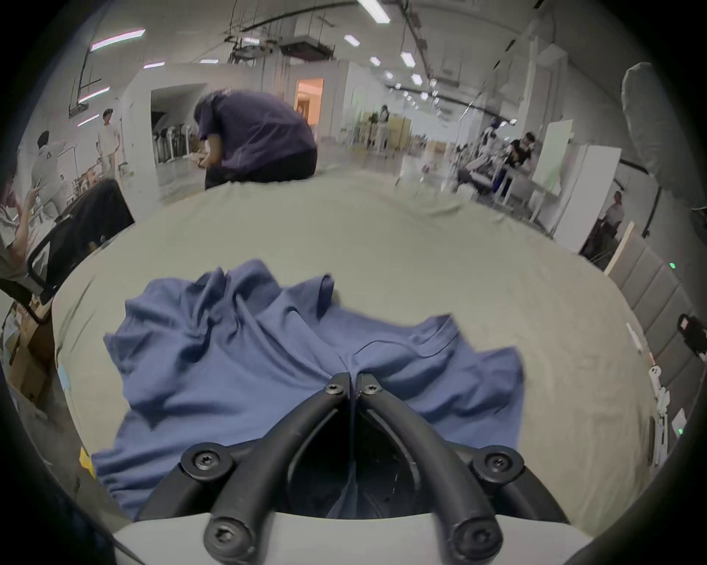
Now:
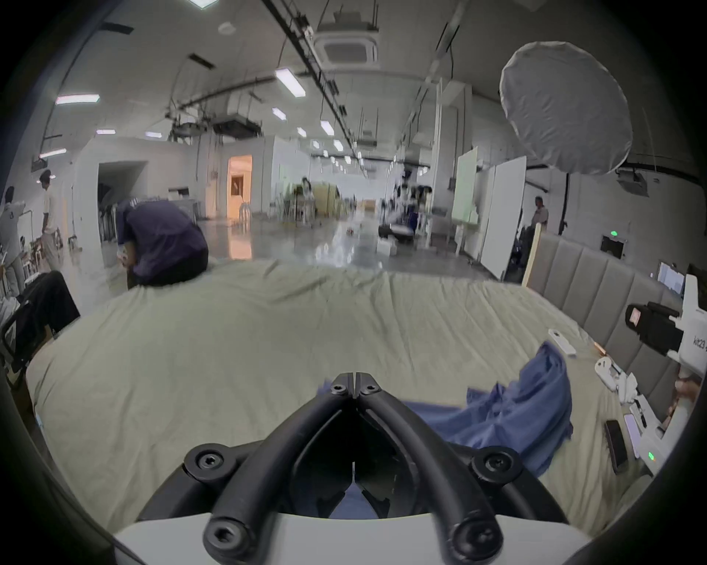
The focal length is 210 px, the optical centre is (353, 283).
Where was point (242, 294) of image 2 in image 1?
[381, 200]
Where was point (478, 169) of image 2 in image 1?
[569, 142]
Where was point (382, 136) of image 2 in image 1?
[464, 78]
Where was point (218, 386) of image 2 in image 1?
[421, 302]
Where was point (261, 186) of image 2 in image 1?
[331, 110]
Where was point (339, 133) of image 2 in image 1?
[420, 66]
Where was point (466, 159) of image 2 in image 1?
[557, 127]
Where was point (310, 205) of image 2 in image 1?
[381, 136]
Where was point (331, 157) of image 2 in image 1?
[405, 91]
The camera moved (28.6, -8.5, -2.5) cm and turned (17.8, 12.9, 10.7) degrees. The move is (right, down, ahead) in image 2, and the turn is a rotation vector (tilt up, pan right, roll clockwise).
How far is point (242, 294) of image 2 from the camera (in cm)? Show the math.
In image 1: (381, 200)
Lens distortion: too large to triangulate
Depth ≈ 63.4 cm
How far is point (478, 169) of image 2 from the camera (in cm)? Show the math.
In image 1: (569, 142)
Lens distortion: too large to triangulate
Depth ≈ 335.1 cm
